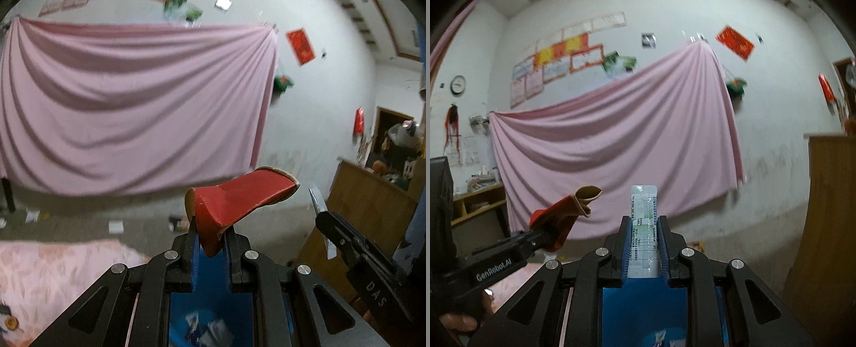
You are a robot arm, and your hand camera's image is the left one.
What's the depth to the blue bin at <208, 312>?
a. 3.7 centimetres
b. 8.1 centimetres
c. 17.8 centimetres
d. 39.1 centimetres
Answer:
d
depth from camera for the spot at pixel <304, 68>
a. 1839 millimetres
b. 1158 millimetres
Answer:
b
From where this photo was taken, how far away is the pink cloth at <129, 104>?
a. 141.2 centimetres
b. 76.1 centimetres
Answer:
b
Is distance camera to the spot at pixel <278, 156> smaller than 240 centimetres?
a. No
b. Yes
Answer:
b
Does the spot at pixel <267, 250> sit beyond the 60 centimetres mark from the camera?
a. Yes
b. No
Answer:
a
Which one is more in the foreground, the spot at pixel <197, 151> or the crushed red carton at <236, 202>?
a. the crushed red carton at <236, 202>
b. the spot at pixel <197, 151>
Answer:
a
